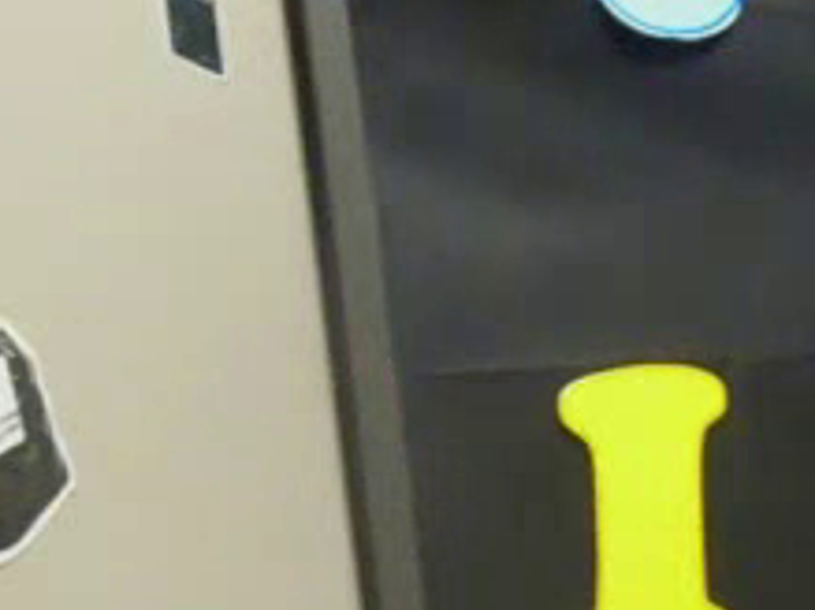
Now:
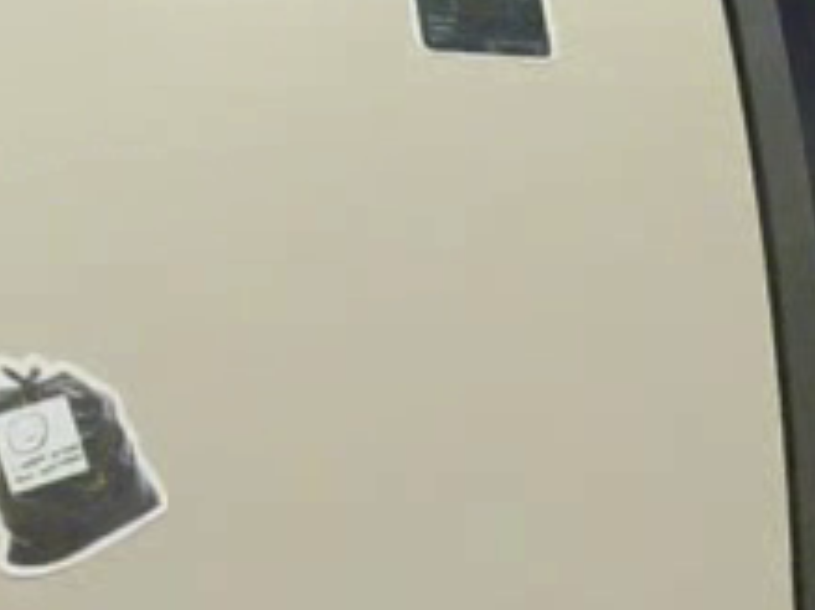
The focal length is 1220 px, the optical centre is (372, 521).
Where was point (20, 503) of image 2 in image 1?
moved
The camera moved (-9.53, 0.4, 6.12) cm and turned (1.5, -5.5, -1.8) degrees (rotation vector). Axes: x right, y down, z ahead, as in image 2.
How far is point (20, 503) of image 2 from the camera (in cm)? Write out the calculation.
In image 1: it moved, so can't triangulate
Depth: about 26.1 cm
